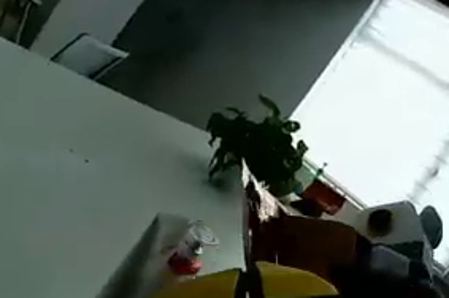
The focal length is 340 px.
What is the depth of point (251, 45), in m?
3.054
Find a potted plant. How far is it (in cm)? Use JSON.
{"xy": [264, 145], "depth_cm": 108.8}
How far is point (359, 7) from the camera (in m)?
2.735
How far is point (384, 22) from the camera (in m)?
2.625
